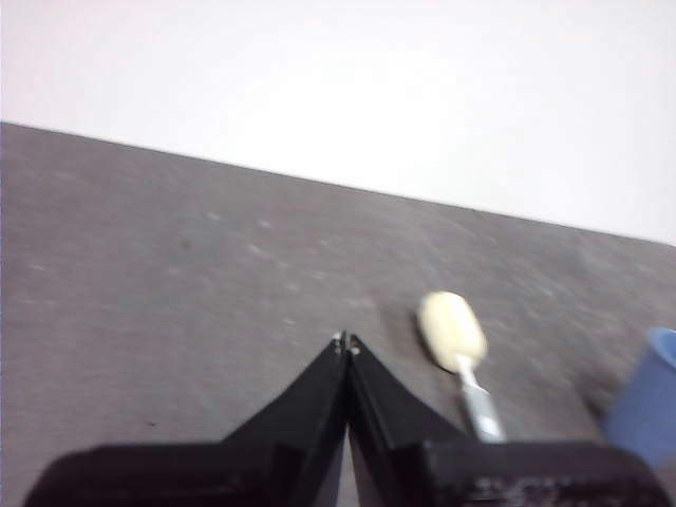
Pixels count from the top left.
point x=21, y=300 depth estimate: 38.8 centimetres
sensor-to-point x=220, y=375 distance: 38.0 centimetres
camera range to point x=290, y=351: 42.6 centimetres
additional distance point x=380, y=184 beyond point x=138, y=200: 24.1 centimetres
